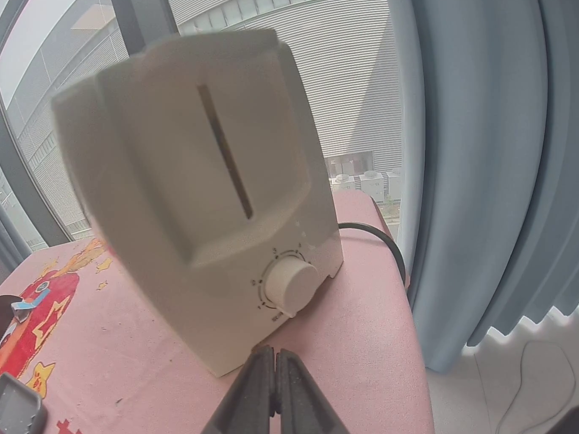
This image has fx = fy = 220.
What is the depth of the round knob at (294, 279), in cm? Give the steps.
Real span ≈ 2.7 cm
Edge pixels: (273, 304), (308, 263)
Span in the image = √((308 − 273)² + (304 − 263)²) = 54 px
Depth = focal length × real span / span in the image = 220 × 2.7 / 54 = 11.0 cm
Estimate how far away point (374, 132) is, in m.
0.50
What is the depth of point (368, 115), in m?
0.47
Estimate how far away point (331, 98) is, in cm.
46.3
